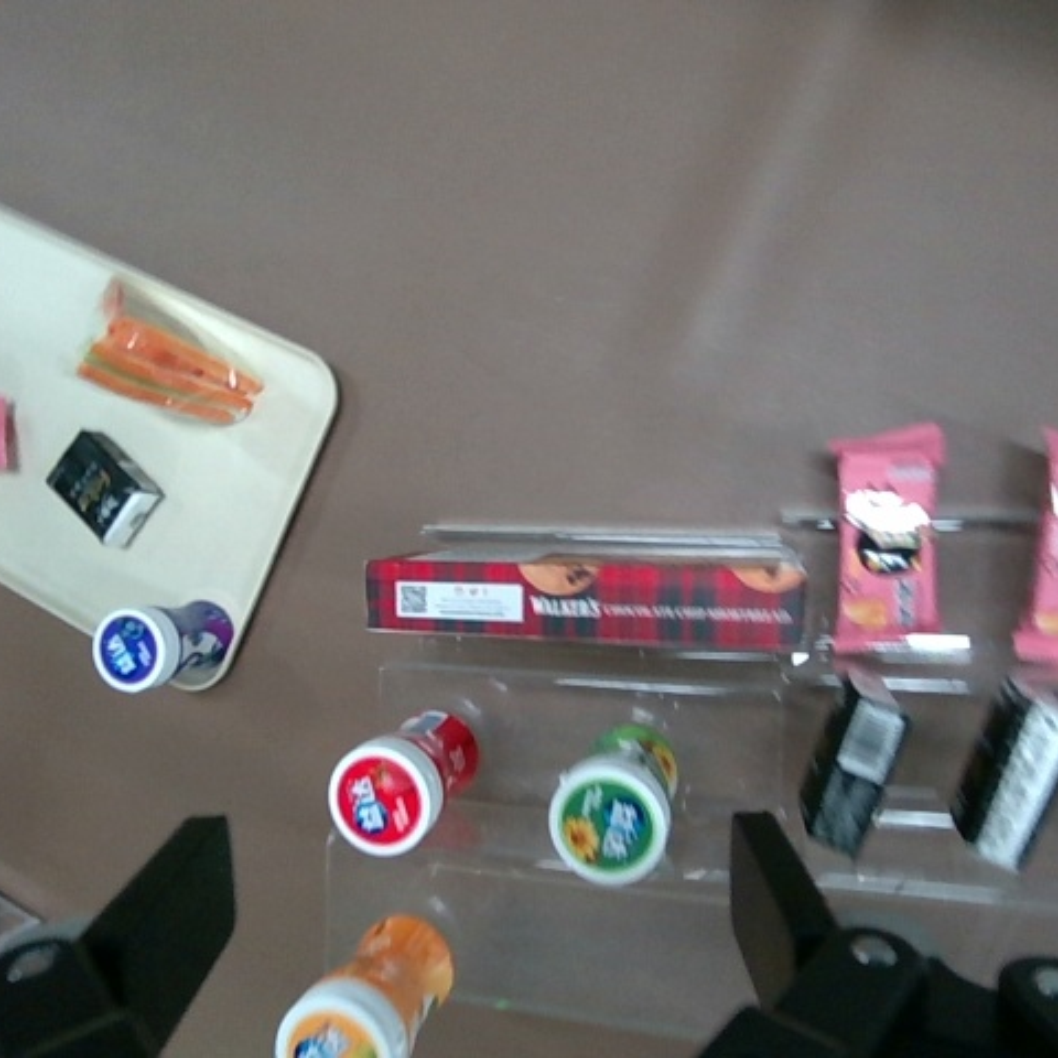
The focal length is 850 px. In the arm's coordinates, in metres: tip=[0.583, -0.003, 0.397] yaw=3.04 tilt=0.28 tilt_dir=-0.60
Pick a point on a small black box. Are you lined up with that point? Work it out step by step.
Small black box: pixel (858, 748)
Going straight down, the gripper lands at: (668, 634)
Offset right in the picture: about 0.088 m
Offset up in the picture: about -0.048 m
Picture right, in the arm's axes = (cos(yaw), sin(yaw)) = (cos(3.04), sin(3.04)) = (-0.995, 0.101)
Picture up, in the arm's axes = (-sin(yaw), cos(yaw)) = (-0.101, -0.995)
Move = offset right * picture right + offset up * picture up = 0.088 * (-0.995, 0.101) + (-0.048) * (-0.101, -0.995) = (-0.083, 0.057) m
Goal = tip + move = (0.583, -0.003) + (-0.083, 0.057) = (0.500, 0.054) m
Distance to move = sqrt((-0.083)^2 + 0.057^2) = 0.101 m
Lined up (within 0.02 m)? 0.101 >= 0.02, so no
